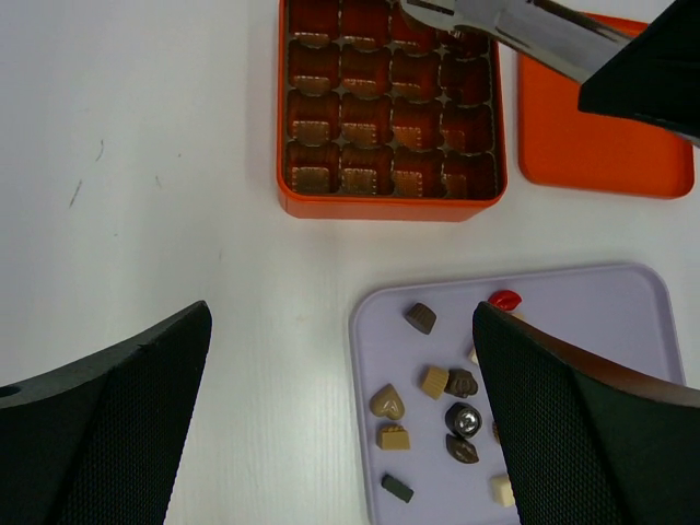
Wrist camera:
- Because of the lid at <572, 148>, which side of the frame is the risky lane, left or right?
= right
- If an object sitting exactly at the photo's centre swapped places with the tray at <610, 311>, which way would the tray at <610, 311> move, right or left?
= left
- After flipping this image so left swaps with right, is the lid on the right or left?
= left
